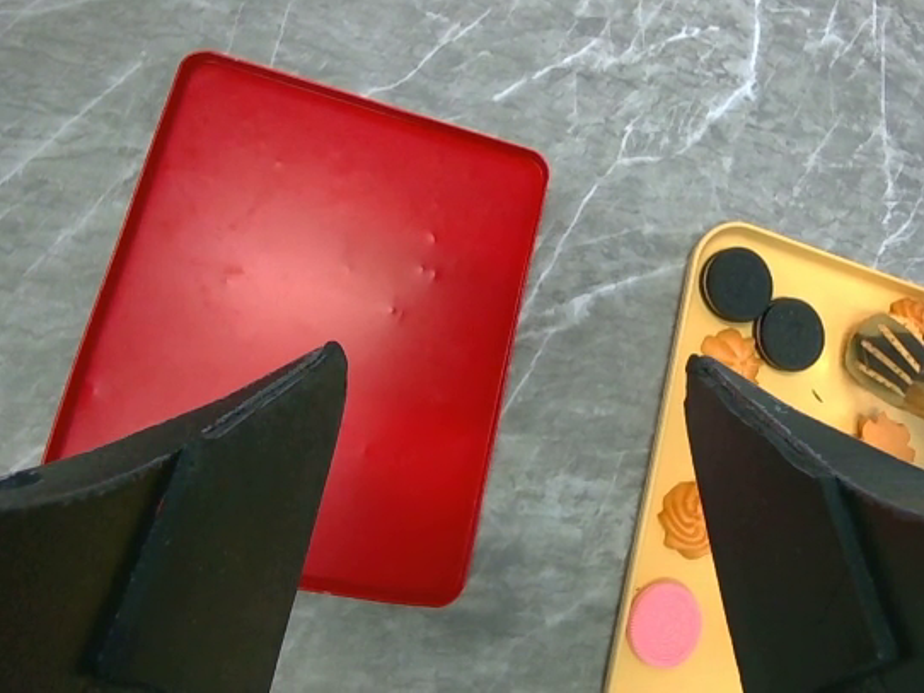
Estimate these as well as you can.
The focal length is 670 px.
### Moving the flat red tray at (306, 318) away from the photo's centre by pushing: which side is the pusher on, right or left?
right

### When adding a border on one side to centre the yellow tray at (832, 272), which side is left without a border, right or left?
left

